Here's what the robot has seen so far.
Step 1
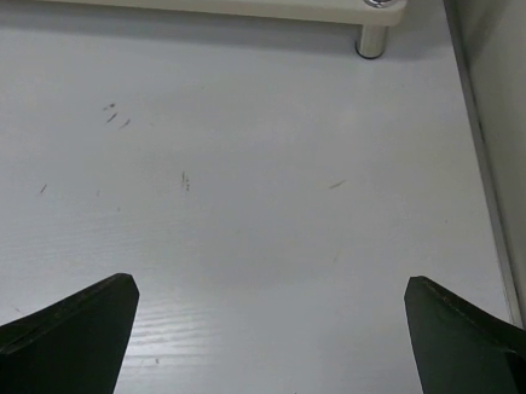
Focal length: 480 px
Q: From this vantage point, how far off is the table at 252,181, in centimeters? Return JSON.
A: {"value_cm": 38.0}
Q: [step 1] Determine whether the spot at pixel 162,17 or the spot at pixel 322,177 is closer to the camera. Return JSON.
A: {"value": "spot at pixel 322,177"}
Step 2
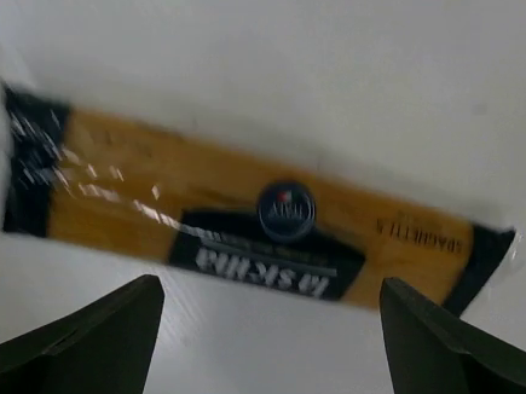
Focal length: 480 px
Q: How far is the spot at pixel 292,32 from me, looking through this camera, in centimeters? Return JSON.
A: {"value_cm": 24.4}
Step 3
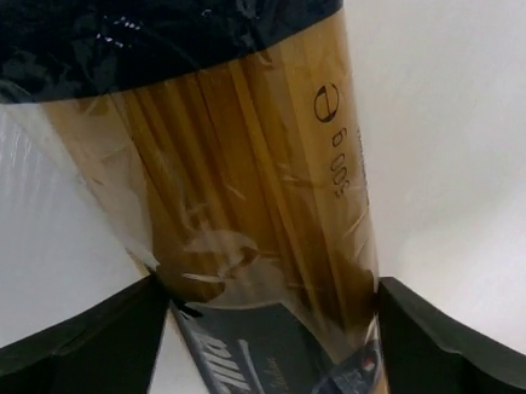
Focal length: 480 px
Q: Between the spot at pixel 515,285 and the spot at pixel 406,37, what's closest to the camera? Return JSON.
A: {"value": "spot at pixel 406,37"}
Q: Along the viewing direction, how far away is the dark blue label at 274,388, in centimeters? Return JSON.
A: {"value_cm": 13.7}
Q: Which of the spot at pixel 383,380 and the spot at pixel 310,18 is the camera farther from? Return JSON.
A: {"value": "spot at pixel 383,380"}
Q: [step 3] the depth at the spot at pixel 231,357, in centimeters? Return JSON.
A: {"value_cm": 13.2}
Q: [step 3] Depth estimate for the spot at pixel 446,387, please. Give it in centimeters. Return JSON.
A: {"value_cm": 7.7}
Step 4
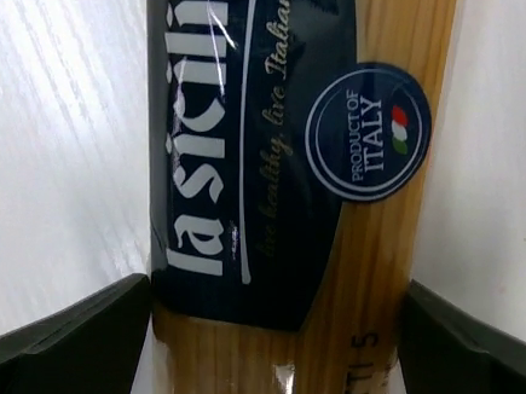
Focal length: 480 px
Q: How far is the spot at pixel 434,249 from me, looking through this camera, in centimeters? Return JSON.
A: {"value_cm": 14.2}
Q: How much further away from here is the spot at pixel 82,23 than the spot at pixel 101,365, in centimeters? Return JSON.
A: {"value_cm": 4.8}
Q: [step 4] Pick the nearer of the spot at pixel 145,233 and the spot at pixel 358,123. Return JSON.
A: {"value": "spot at pixel 358,123"}
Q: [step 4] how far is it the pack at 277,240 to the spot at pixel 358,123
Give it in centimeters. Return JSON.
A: {"value_cm": 3.2}
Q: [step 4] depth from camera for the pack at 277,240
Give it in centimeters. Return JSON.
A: {"value_cm": 11.0}
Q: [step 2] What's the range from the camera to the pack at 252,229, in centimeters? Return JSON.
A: {"value_cm": 24.2}
